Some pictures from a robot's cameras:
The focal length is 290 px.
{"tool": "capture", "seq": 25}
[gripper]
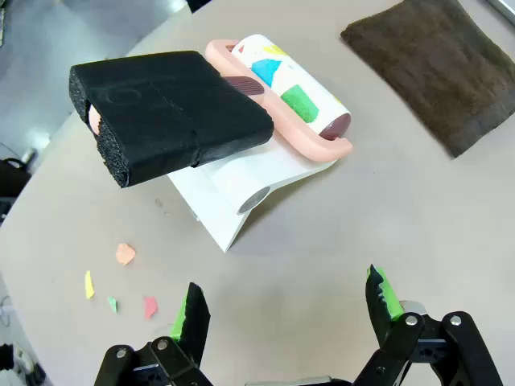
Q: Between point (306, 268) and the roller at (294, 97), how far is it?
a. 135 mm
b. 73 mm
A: a
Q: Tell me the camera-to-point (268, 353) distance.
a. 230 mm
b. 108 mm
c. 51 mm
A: a
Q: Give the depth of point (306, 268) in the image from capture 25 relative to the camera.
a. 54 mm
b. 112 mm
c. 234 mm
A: c
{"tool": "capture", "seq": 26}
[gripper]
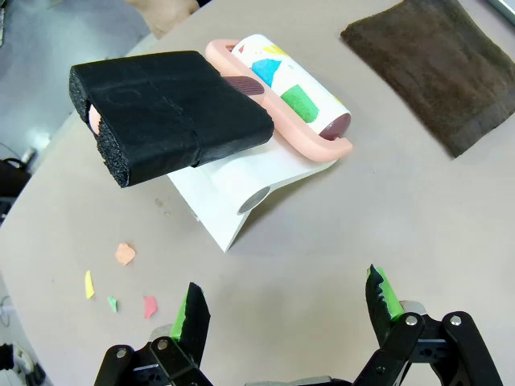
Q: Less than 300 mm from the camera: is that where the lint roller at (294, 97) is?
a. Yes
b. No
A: a
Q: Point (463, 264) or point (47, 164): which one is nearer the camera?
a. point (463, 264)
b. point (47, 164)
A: a
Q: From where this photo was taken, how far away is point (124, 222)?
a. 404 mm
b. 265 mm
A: b
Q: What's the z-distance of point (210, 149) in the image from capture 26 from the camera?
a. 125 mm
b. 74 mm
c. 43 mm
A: a
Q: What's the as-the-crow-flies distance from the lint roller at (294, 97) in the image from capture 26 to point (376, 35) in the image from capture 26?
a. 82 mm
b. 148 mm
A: b
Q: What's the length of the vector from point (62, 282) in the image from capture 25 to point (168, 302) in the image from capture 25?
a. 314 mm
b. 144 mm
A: b
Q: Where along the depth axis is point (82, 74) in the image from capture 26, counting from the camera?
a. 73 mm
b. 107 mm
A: b
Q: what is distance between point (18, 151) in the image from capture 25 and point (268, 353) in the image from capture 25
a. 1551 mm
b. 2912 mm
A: a
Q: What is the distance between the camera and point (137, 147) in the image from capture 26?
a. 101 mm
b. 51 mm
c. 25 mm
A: a
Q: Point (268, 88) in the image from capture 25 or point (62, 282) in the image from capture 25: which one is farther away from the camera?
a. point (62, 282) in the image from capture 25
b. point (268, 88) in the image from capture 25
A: a
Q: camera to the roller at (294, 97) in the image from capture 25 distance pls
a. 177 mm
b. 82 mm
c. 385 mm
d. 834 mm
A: a
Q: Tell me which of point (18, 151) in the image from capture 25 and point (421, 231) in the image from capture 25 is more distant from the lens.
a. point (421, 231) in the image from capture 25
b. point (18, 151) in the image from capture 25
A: b
